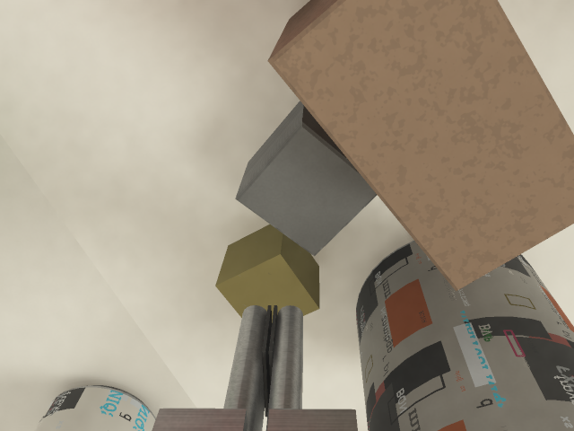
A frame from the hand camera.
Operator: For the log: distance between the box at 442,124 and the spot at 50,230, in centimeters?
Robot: ~15.9 cm.
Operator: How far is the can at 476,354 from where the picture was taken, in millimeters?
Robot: ~121 mm.
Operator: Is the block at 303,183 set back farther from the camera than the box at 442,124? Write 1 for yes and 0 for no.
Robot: 1
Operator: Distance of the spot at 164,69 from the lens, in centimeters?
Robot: ~15.6 cm.
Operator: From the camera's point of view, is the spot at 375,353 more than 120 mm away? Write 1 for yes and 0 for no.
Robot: 1
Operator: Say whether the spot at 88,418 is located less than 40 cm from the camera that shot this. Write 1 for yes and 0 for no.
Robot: 1
